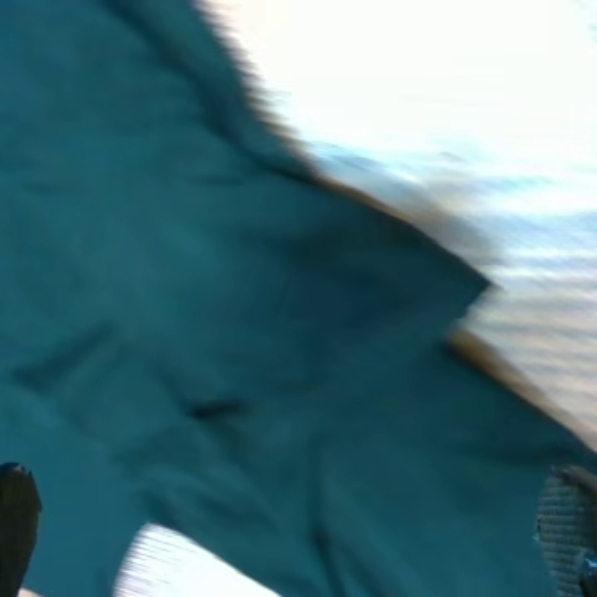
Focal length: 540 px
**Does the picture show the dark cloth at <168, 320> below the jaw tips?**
No.

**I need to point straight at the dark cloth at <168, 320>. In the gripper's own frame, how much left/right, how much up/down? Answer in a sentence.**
The in-plane displacement from the gripper axis to the dark cloth at <168, 320> amounts to 57 mm to the left and 45 mm down.

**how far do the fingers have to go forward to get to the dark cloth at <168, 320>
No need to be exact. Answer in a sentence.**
The gripper's remaining advance to be level with the dark cloth at <168, 320> is 154 mm.

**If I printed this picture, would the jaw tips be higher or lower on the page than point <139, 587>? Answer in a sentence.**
The jaw tips are higher in the picture.

